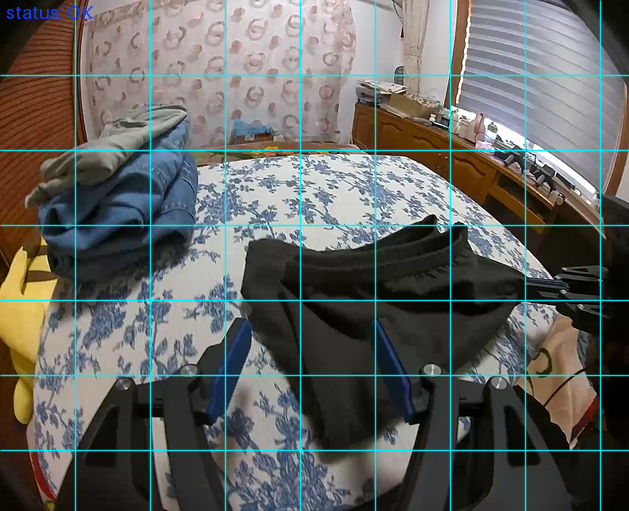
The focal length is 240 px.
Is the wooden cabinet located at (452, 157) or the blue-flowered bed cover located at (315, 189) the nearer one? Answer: The blue-flowered bed cover
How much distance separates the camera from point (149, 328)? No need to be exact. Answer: 6 inches
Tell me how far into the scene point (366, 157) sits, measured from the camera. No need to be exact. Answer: 19 inches
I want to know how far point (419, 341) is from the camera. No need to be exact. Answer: 6 inches
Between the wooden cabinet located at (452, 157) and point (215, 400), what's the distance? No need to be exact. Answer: 65 inches
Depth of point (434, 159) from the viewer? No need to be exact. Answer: 54 inches
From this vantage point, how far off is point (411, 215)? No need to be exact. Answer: 12 inches
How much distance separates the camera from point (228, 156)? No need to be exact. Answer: 45 inches
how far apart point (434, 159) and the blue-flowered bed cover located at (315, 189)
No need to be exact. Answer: 57 inches
